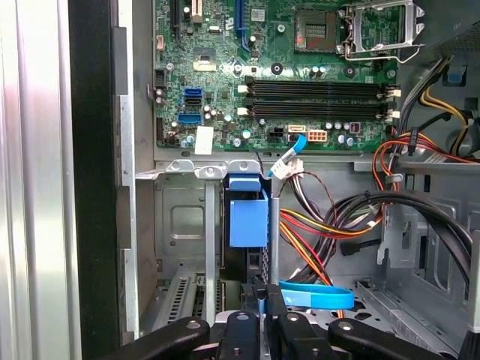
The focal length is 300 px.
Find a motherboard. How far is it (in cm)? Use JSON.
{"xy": [256, 70], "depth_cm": 29.3}
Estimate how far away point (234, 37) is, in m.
0.29
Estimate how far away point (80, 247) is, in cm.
14.3
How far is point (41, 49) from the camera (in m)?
0.30
